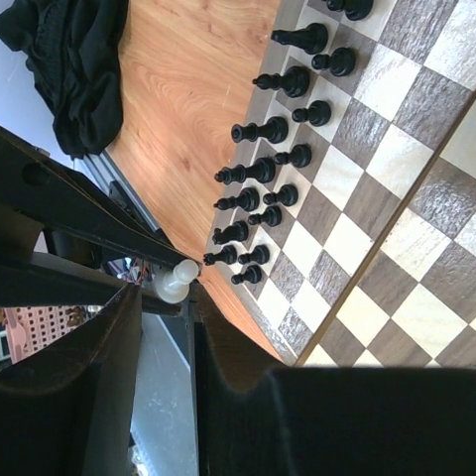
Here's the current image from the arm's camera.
Looking at the gripper, is the folding wooden chessboard at pixel [434, 268] off to its left or its right?
Hmm, right.
I'd like the distance from the camera to the folding wooden chessboard at pixel [434, 268]. Give it in centimeters.
Roughly 21.8 centimeters from the viewpoint.
